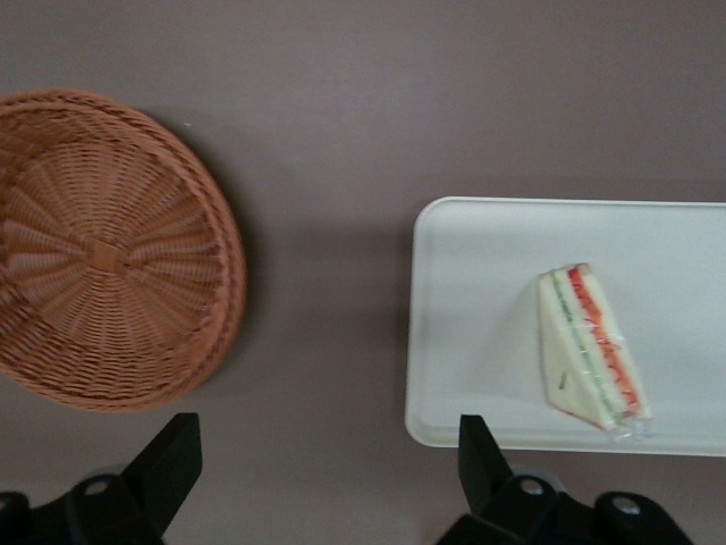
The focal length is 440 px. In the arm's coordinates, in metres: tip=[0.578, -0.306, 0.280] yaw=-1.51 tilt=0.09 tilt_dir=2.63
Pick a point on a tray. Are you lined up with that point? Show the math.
Tray: at (477, 295)
Where the gripper would land: (365, 264)
Error right in the image ≈ 0.109 m
Error up in the image ≈ -0.032 m
Image right, in the arm's axes = (cos(yaw), sin(yaw)) = (cos(-1.51), sin(-1.51)) = (0.061, -0.998)
Image up, in the arm's axes = (-sin(yaw), cos(yaw)) = (0.998, 0.061)
Move = error right * image right + error up * image up = 0.109 * (0.061, -0.998) + (-0.032) * (0.998, 0.061) = (-0.025, -0.111) m
New position = tip + move = (0.578, -0.306) + (-0.025, -0.111) = (0.553, -0.417) m
Length of the move = sqrt((-0.025)^2 + (-0.111)^2) = 0.114 m
Lined up (within 0.02 m)? 0.114 >= 0.02, so no
